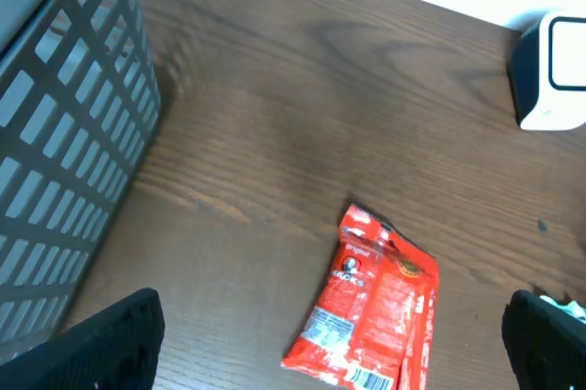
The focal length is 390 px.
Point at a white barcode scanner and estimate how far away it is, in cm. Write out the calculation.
Pixel: (557, 65)
Edge pixels: (553, 12), (560, 129)
Size in pixels = sqrt((560 - 553)^2 + (129 - 12)^2) = 117 px
True size: about 14.0 cm
Depth = focal length * true size / size in pixels = 390 * 14.0 / 117 = 46.7 cm
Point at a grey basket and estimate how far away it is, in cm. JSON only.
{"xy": [52, 100], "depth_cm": 20.2}
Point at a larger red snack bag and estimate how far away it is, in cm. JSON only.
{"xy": [364, 343], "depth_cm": 36.3}
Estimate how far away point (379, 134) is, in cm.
46.7
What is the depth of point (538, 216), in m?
0.47
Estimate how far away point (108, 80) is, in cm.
25.6
